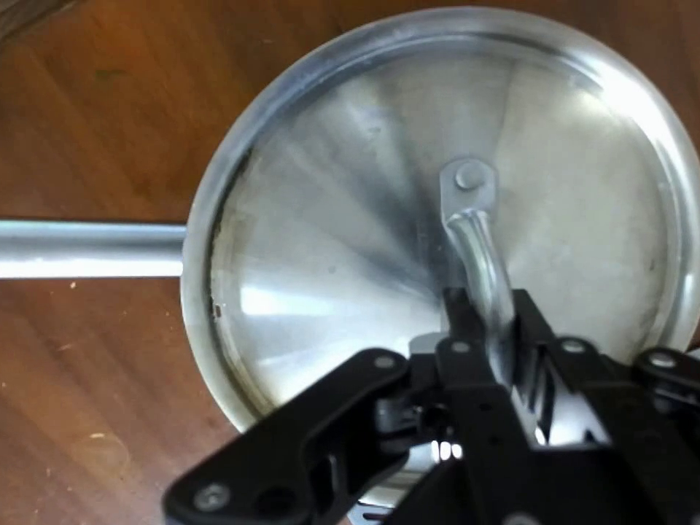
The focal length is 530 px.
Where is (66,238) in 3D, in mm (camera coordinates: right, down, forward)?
(-111, -9, 220)

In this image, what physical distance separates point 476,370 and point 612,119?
4.29 inches

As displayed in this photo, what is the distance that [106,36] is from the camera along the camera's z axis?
0.287 m

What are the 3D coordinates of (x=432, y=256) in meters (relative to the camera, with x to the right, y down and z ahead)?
(0.028, -0.002, 0.182)

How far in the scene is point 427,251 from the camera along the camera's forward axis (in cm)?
18.2

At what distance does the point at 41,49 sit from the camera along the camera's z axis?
0.287m

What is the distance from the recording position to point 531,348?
0.436 ft

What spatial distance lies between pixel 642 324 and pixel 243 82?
0.232m

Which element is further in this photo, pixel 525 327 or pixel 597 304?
pixel 597 304

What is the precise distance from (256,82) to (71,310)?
17.0 cm

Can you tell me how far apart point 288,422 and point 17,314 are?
0.285m

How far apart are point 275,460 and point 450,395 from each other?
0.111ft

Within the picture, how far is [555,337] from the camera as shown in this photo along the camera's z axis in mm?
130

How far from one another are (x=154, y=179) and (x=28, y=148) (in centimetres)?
6.4

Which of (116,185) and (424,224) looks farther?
(116,185)

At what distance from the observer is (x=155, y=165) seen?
30.6cm

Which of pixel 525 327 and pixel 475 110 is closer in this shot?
pixel 525 327

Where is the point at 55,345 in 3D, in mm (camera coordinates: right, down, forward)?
(-173, 49, 329)

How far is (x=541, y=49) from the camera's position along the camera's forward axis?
16.6 centimetres

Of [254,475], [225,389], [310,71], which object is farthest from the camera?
[225,389]

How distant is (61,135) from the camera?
0.299 metres

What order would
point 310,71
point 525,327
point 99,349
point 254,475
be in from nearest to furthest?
point 254,475 → point 525,327 → point 310,71 → point 99,349

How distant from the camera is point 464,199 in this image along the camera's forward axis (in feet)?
0.575
